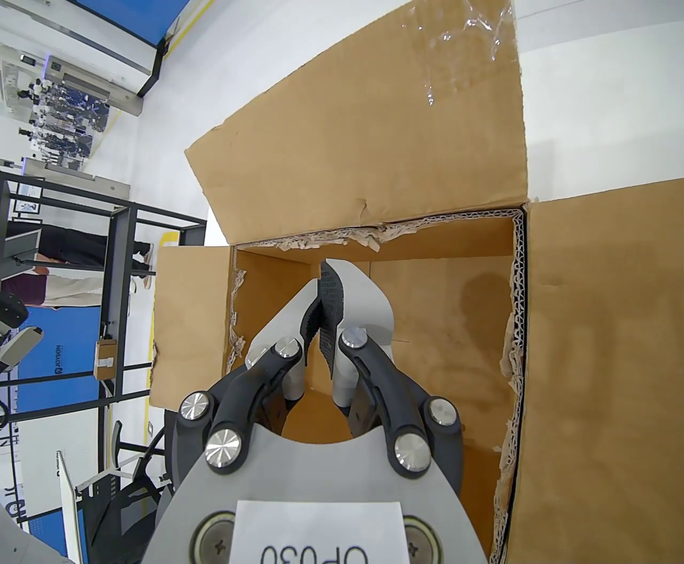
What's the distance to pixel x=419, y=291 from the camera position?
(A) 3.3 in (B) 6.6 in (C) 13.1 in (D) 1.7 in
(C)
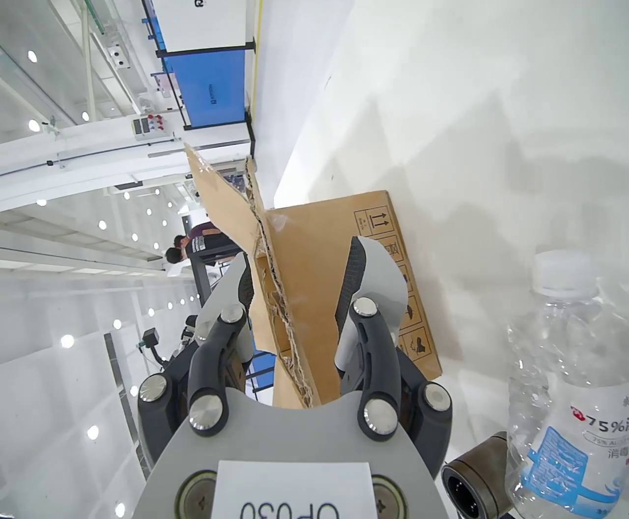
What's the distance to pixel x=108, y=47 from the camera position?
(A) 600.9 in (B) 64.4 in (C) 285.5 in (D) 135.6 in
(D)
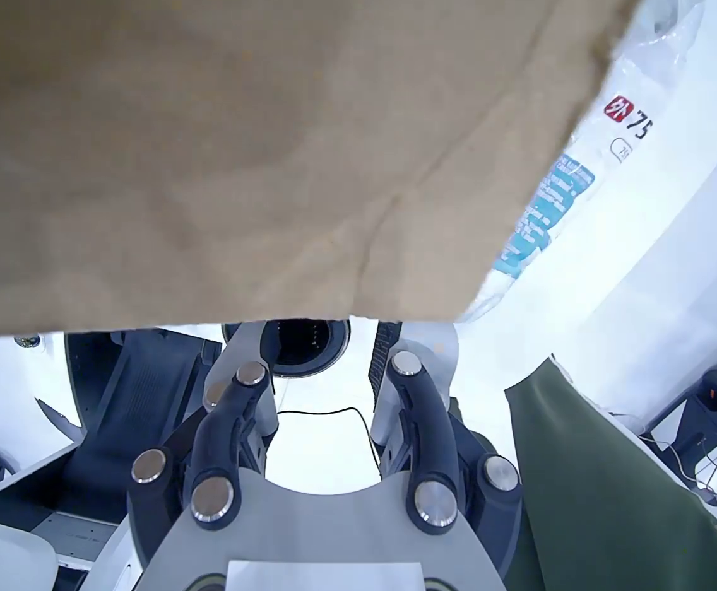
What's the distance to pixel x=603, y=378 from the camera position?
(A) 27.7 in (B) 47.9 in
(B)
